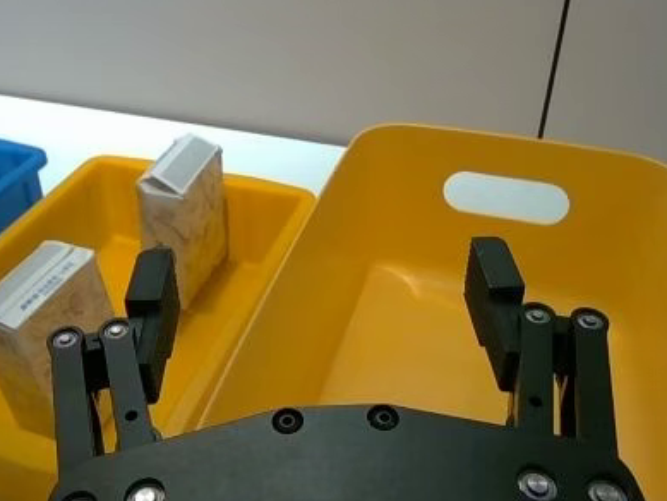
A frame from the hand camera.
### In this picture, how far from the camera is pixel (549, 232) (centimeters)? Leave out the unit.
48.3

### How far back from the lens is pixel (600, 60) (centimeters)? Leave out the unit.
56.4

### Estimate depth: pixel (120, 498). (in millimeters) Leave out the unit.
112

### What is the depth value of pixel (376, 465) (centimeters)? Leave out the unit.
11.7

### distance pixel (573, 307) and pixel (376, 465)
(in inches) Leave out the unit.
16.3

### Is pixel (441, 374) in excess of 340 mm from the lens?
yes

